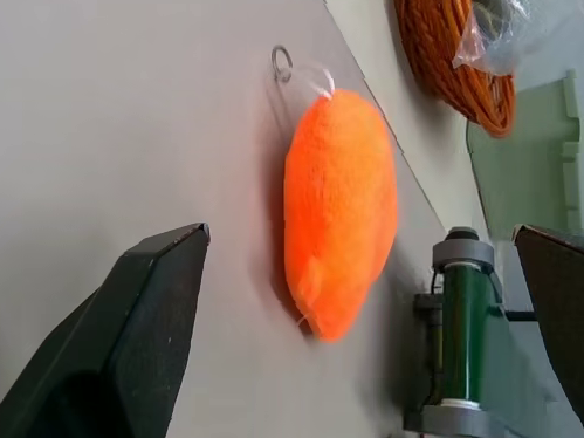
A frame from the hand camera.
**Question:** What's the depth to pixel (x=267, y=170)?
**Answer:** The depth is 8.1 inches.

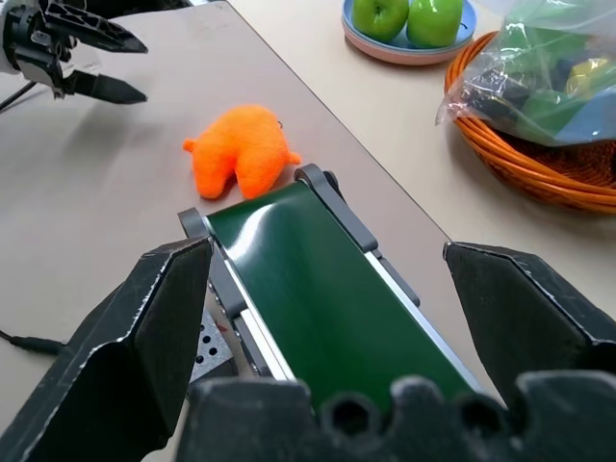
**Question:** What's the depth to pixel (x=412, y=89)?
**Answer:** The depth is 18.5 inches.

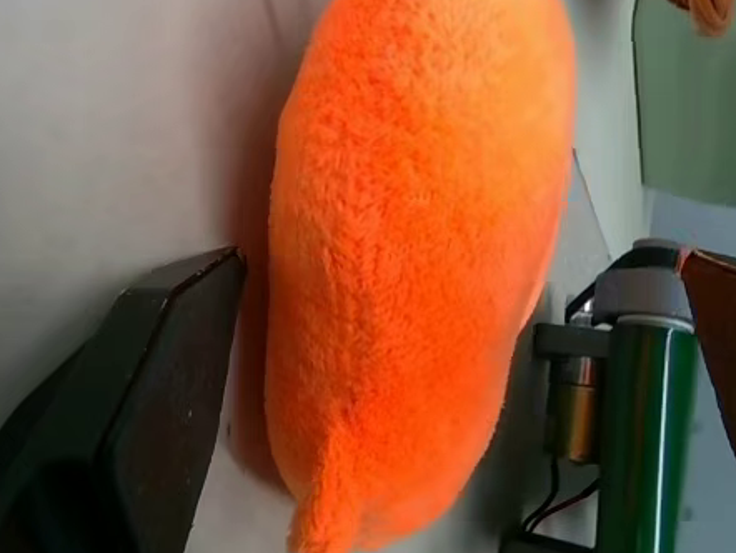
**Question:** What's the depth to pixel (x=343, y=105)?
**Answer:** The depth is 3.5 inches.

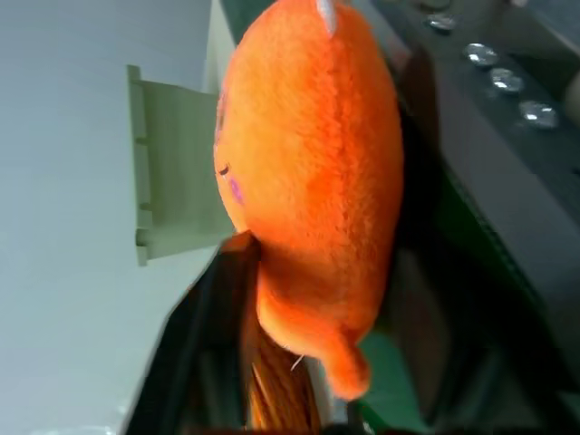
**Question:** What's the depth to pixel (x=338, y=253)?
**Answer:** The depth is 3.1 inches.

